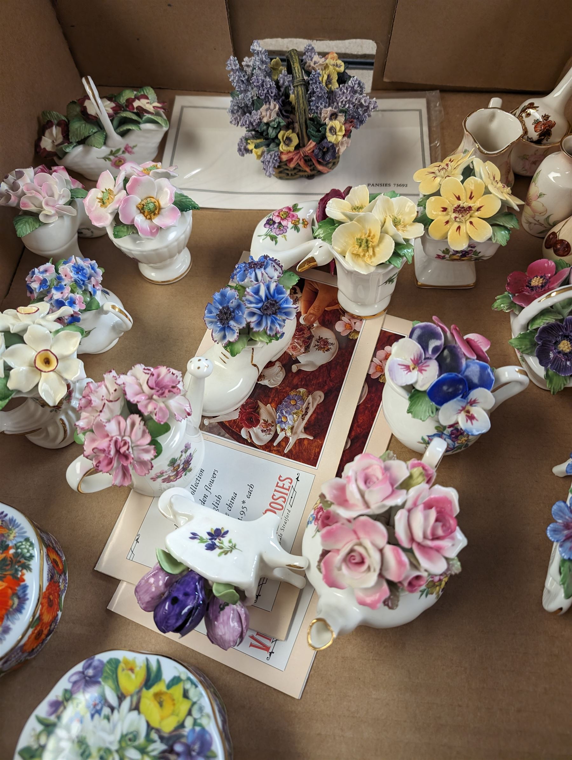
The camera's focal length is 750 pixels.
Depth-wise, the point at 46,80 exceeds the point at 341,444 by 8 centimeters.
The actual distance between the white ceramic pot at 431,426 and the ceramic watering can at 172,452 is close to 11 centimeters.
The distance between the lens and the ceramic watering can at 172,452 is 33 centimeters.
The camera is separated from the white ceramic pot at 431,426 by 32 centimeters.
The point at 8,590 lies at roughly 31 centimeters from the camera.
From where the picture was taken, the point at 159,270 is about 42 centimeters away.
